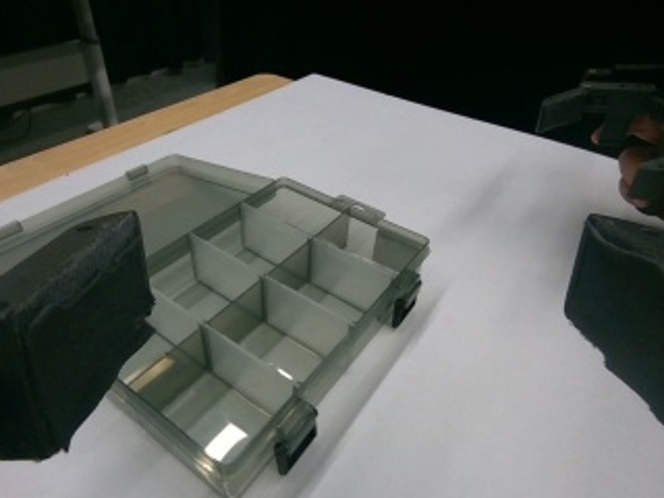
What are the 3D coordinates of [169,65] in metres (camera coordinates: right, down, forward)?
(-0.949, -1.070, 2.599)

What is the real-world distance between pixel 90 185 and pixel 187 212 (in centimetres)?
11.2

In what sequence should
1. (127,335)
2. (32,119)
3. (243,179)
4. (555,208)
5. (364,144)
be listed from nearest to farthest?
1. (127,335)
2. (243,179)
3. (555,208)
4. (364,144)
5. (32,119)

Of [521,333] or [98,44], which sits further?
[98,44]

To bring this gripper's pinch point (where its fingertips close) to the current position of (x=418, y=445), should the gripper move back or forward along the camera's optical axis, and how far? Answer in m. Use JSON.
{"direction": "forward", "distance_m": 0.123}

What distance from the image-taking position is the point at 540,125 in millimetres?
346

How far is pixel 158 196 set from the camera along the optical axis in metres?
0.39

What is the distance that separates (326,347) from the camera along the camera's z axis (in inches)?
10.46

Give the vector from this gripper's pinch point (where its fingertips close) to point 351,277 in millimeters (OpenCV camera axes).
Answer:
(4, 16, 185)

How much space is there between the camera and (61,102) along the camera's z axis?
226.2 centimetres

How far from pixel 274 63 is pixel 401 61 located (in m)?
0.51

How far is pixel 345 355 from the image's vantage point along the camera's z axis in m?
0.24

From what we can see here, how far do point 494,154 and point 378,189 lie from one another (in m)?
0.17

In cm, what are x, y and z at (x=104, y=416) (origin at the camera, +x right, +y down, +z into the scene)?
(-12.0, 8.8, 23.5)

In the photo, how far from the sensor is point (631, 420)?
0.26 metres

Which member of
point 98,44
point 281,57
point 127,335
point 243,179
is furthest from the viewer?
point 98,44

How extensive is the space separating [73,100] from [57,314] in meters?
2.72

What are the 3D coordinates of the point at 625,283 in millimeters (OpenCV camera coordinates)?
(49, 6, 75)

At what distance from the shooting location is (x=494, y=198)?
17.25 inches

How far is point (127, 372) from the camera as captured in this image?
254 millimetres

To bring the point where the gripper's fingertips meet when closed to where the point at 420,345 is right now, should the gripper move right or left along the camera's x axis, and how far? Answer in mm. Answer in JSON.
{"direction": "right", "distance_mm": 48}

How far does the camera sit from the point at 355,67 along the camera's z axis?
1206 mm

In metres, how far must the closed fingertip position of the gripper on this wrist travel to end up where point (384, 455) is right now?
0.16

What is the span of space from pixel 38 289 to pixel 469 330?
0.28 m

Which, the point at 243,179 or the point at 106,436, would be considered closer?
the point at 106,436

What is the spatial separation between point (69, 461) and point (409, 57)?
107.0 cm

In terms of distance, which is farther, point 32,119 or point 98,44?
point 32,119
